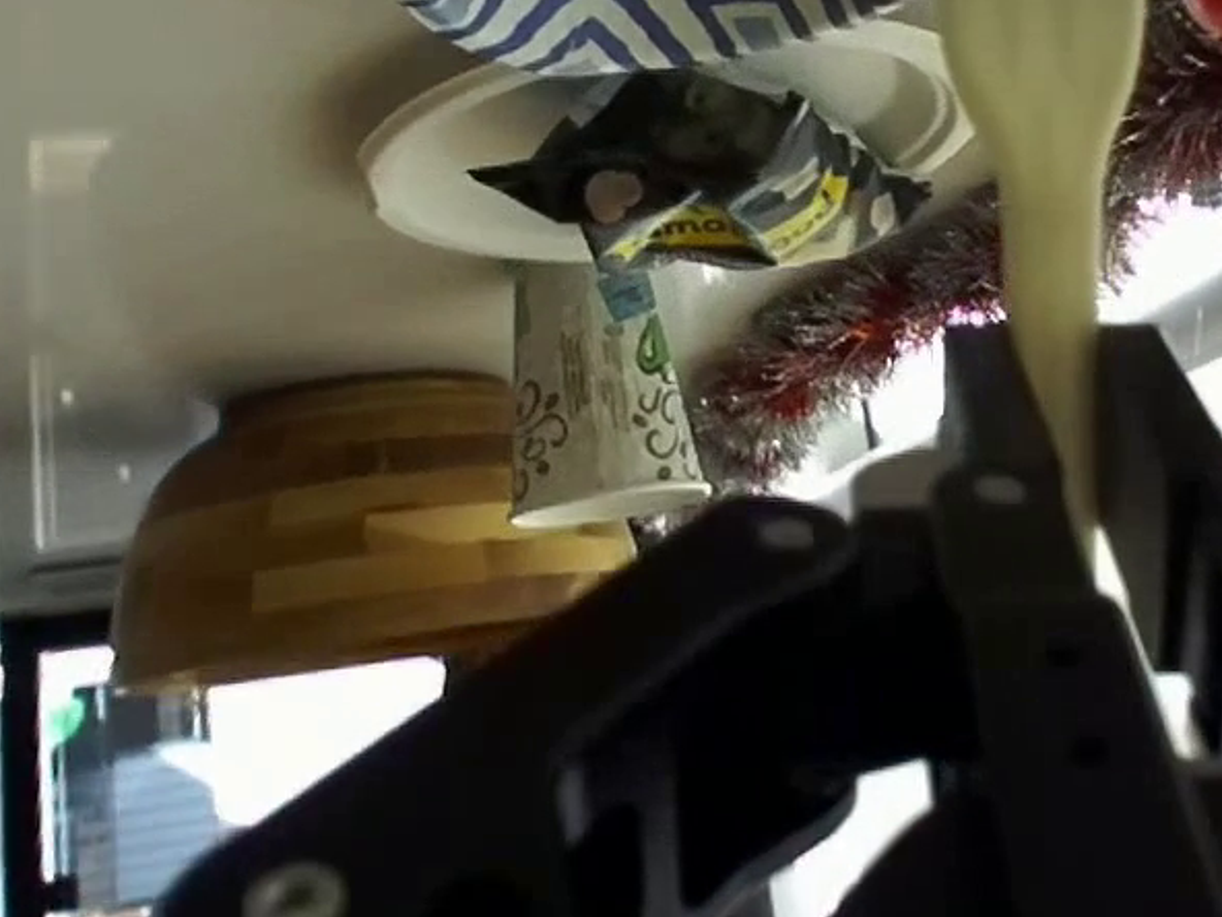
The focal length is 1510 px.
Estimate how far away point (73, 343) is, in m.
0.719
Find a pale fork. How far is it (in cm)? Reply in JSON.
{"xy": [1047, 25], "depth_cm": 17.3}
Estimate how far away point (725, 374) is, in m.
0.899
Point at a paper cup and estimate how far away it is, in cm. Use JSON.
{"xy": [591, 409], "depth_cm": 63.4}
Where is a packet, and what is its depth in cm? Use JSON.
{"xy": [700, 170], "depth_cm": 44.8}
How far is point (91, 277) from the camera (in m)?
0.630
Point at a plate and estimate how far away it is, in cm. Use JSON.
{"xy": [430, 166], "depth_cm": 50.2}
